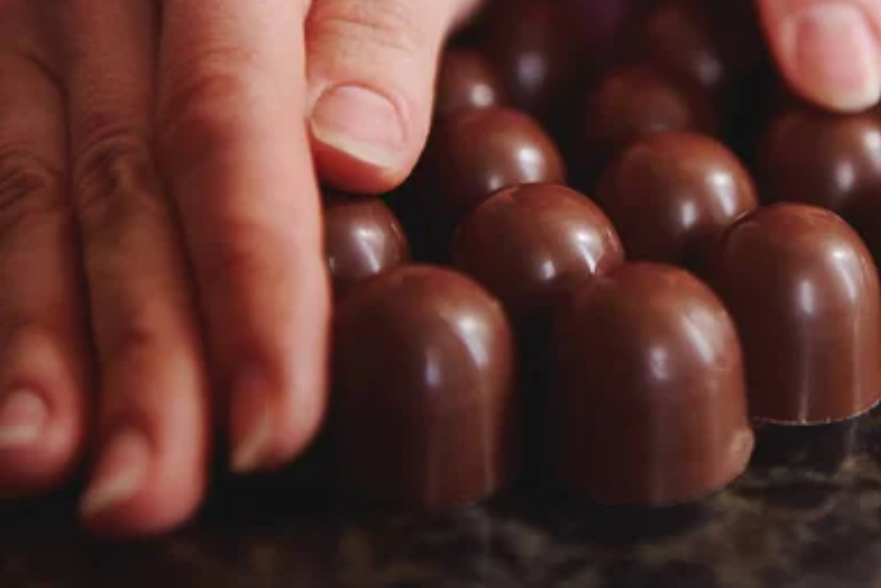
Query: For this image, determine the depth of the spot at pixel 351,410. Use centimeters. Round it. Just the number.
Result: 28
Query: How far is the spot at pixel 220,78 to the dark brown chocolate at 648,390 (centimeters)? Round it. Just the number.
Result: 7
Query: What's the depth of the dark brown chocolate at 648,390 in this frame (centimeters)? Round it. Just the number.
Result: 28
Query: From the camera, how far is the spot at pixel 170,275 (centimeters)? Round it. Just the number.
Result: 28
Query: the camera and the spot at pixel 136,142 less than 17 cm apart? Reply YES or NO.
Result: NO.
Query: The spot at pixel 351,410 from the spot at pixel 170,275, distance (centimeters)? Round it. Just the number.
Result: 3
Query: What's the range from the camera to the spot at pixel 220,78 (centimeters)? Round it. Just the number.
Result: 29
